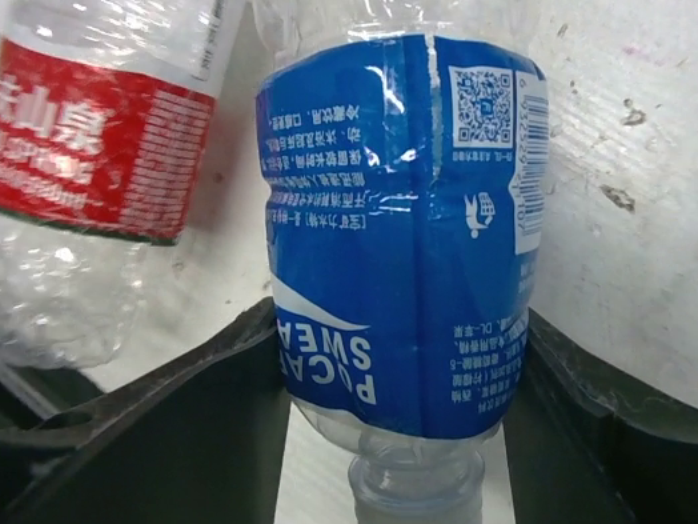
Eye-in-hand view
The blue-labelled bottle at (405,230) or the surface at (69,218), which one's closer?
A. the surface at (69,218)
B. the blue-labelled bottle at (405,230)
B
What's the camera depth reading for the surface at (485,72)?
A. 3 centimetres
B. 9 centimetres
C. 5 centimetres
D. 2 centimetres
B
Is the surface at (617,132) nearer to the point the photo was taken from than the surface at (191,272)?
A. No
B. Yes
B
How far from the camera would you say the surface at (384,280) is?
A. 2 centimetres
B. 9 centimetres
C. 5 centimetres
B
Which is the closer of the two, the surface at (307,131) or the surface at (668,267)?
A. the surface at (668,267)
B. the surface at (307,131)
B
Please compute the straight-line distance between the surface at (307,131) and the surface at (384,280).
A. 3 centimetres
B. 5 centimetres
A
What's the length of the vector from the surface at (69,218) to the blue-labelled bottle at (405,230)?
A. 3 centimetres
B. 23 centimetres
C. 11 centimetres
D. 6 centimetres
C
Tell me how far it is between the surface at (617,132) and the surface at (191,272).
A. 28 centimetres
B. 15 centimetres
B
